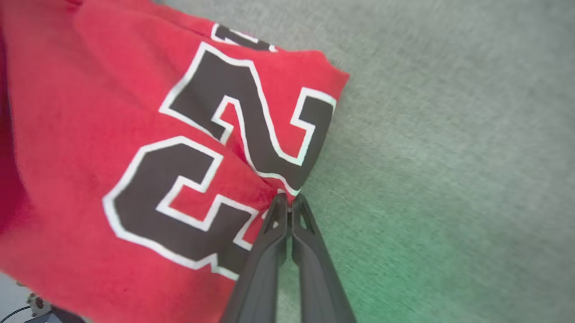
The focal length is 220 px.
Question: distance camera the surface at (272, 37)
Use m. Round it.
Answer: 0.12 meters

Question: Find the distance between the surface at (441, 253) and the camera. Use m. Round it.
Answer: 0.10 meters

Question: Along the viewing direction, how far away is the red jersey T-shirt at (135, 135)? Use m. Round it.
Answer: 0.11 meters

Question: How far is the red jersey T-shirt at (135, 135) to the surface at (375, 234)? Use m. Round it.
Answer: 0.12 meters

